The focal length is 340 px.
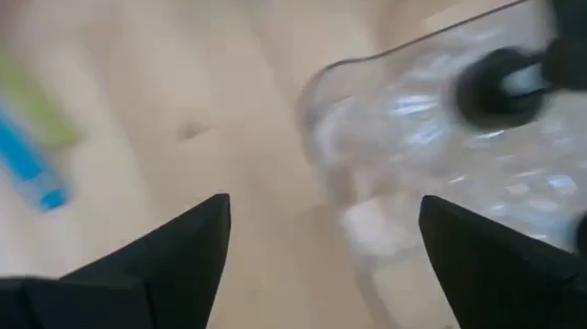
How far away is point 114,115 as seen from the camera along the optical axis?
0.29 m

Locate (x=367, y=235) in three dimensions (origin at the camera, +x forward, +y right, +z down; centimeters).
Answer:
(29.8, 6.4, 6.2)

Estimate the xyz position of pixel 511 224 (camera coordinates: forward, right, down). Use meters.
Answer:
(0.302, 0.194, 0.054)

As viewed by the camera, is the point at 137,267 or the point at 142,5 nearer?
the point at 137,267

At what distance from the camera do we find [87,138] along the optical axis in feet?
0.95

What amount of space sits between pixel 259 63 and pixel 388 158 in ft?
0.46

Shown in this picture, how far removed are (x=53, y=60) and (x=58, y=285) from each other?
32.1cm

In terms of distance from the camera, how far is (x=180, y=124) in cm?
29.1

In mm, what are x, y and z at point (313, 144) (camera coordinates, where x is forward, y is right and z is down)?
(296, 17, -18)

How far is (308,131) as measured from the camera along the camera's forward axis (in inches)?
11.64

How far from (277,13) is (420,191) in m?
0.20

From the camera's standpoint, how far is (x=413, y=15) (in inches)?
11.73

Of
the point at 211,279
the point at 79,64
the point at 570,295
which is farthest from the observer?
the point at 79,64

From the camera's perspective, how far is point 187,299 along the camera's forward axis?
0.08 metres

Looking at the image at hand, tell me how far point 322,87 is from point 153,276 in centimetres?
25.5

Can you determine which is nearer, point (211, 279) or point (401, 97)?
point (211, 279)

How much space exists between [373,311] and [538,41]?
282mm

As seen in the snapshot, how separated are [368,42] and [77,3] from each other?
253 mm

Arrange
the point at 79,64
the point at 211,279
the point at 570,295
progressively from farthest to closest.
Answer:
the point at 79,64
the point at 211,279
the point at 570,295

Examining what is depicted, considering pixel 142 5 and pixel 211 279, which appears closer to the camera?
pixel 211 279

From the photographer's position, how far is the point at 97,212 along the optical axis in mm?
289

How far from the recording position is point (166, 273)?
2.60 inches

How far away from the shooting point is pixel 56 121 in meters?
0.29
